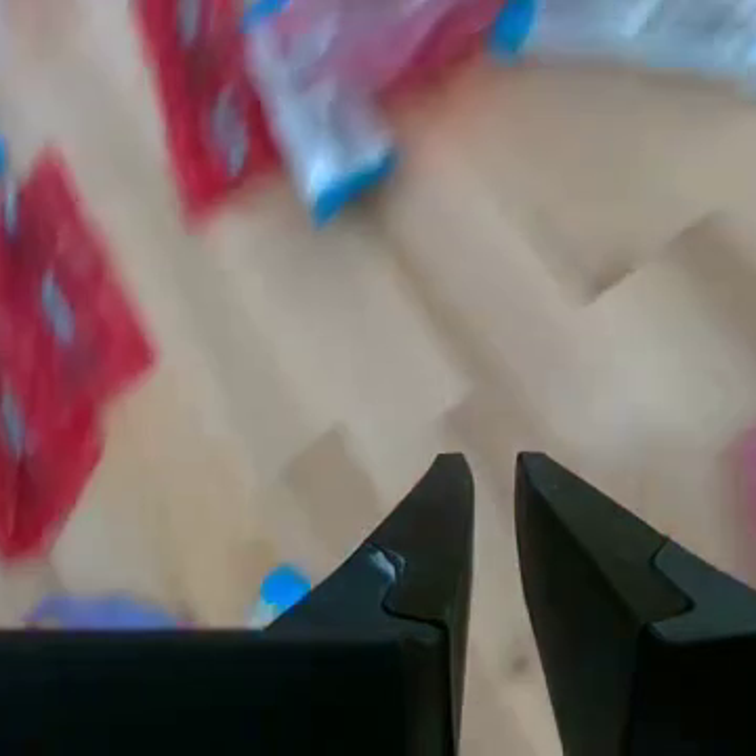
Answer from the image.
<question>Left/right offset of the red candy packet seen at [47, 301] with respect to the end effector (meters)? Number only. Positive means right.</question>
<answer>-0.166</answer>
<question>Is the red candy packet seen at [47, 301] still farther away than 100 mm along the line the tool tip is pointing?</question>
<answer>yep</answer>
